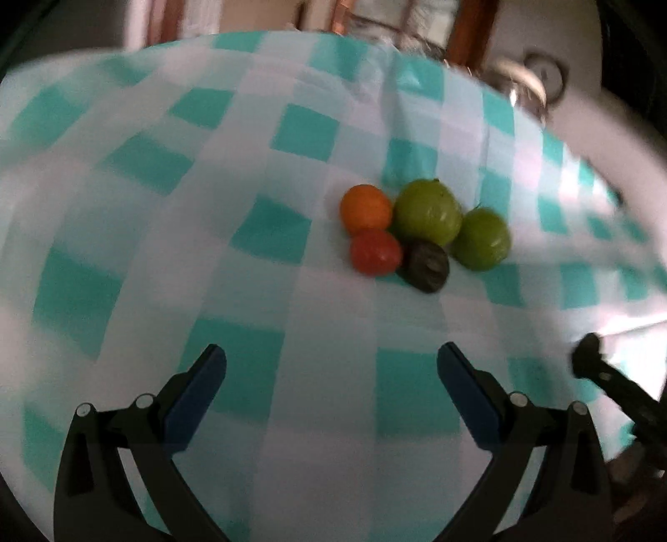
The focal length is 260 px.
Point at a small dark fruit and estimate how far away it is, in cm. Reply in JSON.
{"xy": [428, 267], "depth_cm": 18.3}
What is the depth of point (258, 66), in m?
0.19
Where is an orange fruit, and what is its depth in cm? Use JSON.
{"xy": [366, 208], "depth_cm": 19.2}
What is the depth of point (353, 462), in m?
0.10
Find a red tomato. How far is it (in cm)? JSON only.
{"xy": [375, 257], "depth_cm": 17.8}
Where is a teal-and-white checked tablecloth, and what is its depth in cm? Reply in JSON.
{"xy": [259, 292], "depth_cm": 16.4}
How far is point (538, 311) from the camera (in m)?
0.20
